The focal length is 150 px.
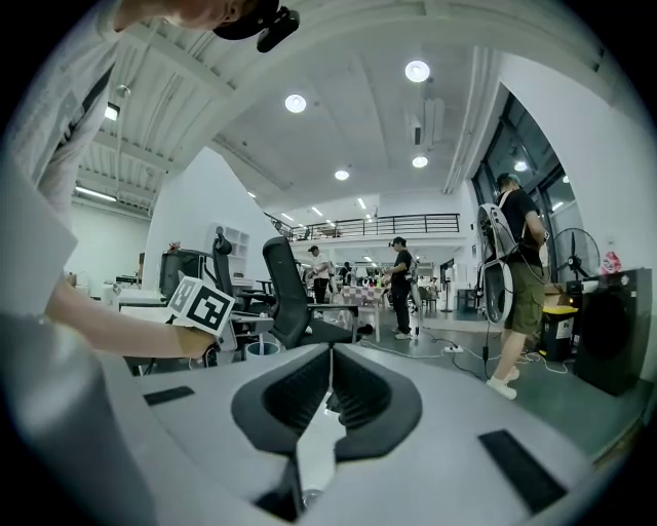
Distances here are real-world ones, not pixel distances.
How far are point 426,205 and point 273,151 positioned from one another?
616.9 cm

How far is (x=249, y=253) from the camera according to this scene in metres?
3.644

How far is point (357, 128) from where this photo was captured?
3921 mm

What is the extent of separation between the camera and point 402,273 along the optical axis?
220.2 centimetres

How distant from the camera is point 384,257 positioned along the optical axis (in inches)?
261.52

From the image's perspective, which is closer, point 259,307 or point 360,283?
point 259,307

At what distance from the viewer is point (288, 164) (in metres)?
5.498

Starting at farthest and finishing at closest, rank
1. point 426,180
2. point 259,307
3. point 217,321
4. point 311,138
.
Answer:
1. point 426,180
2. point 311,138
3. point 259,307
4. point 217,321

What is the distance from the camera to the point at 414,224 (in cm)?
547.1

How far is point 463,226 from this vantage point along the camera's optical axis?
4462 millimetres

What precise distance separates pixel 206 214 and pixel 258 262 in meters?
1.701

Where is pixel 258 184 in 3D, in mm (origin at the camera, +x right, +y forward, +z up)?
(-3348, 6190, 3748)

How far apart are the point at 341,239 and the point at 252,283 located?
4019mm

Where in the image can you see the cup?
(255, 349)

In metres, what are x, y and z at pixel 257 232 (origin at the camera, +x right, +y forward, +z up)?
(-2.001, 3.874, 0.915)

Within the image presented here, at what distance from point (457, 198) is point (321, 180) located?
5634mm

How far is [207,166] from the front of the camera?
2464mm

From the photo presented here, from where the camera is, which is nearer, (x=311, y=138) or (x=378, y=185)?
(x=311, y=138)
